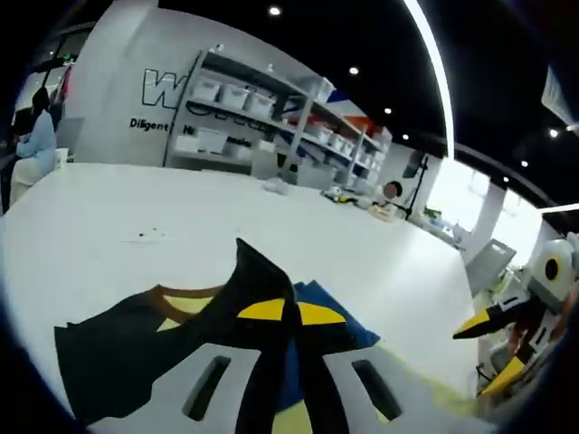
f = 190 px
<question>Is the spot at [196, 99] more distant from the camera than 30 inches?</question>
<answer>Yes</answer>
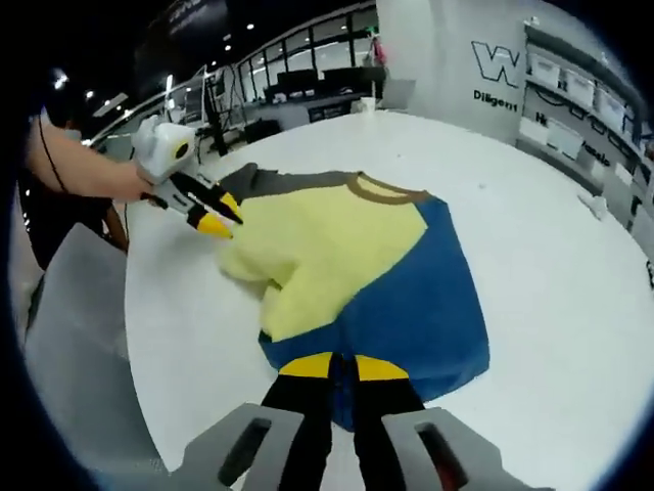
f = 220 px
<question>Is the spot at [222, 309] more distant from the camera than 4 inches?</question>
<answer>Yes</answer>
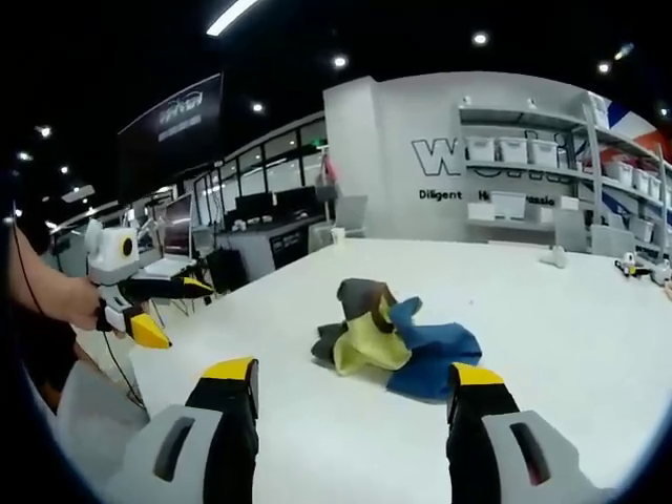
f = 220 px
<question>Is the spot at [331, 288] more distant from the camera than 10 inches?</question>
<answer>Yes</answer>
